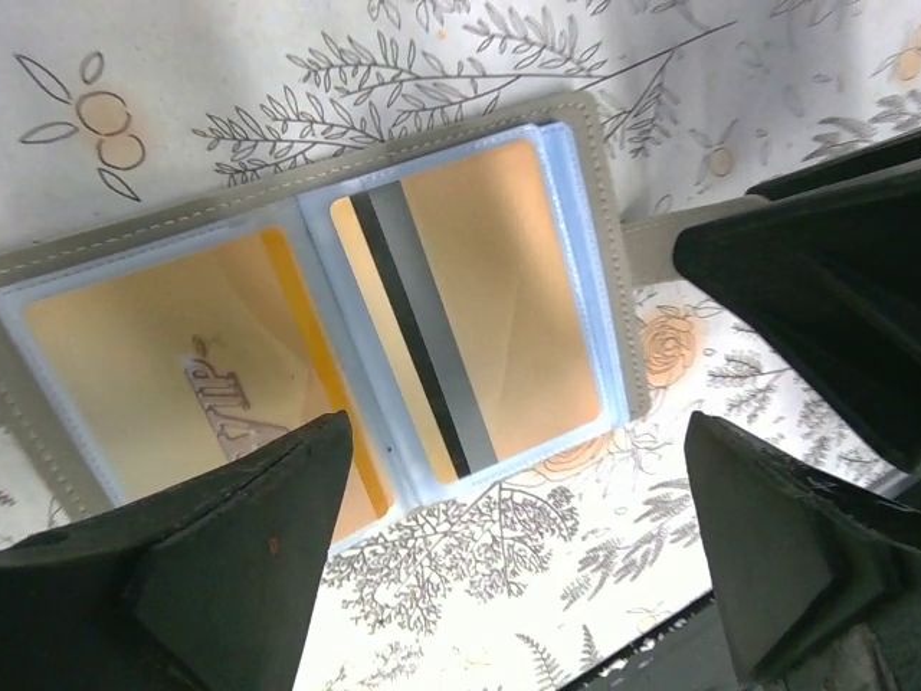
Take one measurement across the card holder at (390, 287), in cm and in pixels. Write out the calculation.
Real size ~ 16.4 cm
Edge pixels: (21, 442), (625, 267)
Apparent size = sqrt((625 - 21)**2 + (442 - 267)**2) = 629 px
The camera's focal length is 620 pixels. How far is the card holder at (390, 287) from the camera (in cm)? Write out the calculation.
Distance = focal length * real size / apparent size = 620 * 16.4 / 629 = 16.2 cm
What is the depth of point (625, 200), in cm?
19.1
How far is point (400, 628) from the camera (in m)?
0.201
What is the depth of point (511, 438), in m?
0.184
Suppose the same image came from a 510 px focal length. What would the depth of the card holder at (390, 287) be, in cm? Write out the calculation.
Distance = focal length * real size / apparent size = 510 * 16.4 / 629 = 13.3 cm
